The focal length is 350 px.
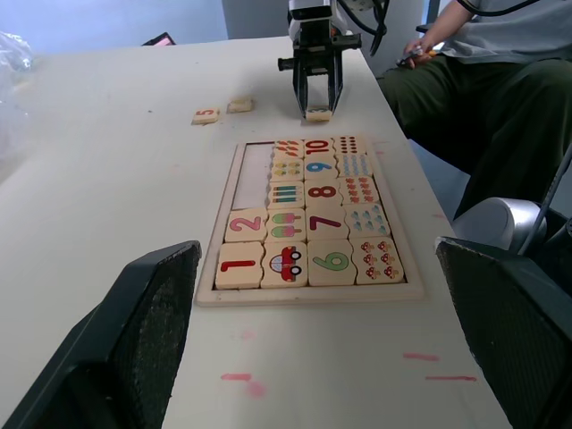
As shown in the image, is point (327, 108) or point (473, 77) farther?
point (473, 77)

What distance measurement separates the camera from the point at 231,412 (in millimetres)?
156

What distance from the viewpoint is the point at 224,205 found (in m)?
0.275

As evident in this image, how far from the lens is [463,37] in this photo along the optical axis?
102.9 cm

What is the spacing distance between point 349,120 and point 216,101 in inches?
7.04

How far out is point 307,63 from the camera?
0.389m

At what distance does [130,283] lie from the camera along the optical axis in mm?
70

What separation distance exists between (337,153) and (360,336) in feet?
0.592

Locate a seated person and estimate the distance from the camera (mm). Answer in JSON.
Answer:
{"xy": [500, 80], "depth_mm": 924}

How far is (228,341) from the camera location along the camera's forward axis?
0.603 ft

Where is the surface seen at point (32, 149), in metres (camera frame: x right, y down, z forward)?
(-0.279, -0.071, 0.382)

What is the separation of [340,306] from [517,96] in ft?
2.928

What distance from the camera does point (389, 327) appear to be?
18.4 centimetres

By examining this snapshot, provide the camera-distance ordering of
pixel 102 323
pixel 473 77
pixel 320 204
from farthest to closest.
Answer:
pixel 473 77, pixel 320 204, pixel 102 323

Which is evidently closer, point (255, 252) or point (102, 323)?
point (102, 323)

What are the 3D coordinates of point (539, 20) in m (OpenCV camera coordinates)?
(0.642, -0.492, 0.883)

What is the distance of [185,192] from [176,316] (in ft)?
0.737

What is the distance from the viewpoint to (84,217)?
27.8 cm
